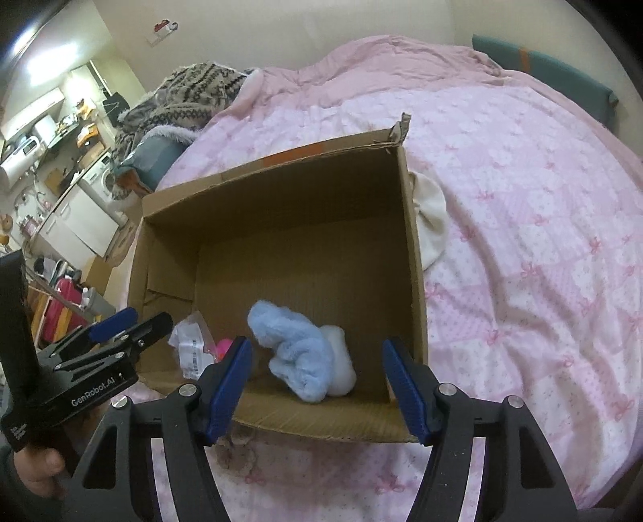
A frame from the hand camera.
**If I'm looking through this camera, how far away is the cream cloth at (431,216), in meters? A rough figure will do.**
I'd estimate 0.26 meters.

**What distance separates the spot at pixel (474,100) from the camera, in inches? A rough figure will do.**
Looks like 18 inches.

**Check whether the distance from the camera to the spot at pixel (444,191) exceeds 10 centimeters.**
yes

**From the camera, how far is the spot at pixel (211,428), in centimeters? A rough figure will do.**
I'd say 6 centimeters.

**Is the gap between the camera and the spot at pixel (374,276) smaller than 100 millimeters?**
no

